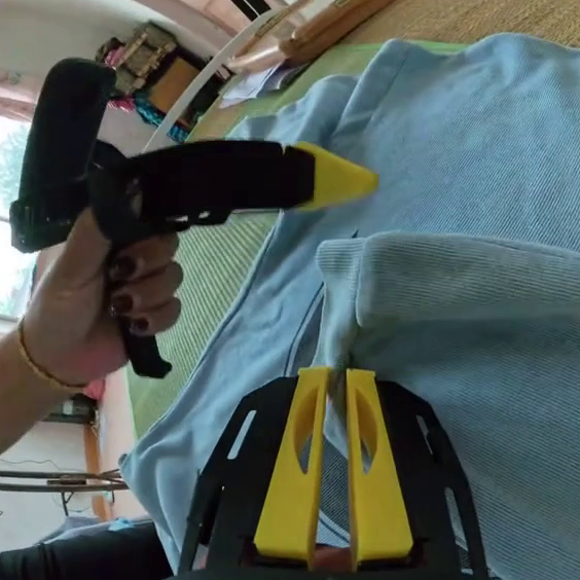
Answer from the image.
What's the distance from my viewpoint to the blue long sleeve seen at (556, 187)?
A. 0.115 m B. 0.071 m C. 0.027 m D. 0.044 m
A

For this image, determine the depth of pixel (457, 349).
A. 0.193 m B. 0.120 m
B

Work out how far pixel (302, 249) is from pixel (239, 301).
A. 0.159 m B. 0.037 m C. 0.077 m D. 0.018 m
C

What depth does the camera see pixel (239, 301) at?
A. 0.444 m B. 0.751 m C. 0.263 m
C

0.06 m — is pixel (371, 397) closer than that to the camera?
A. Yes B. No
B

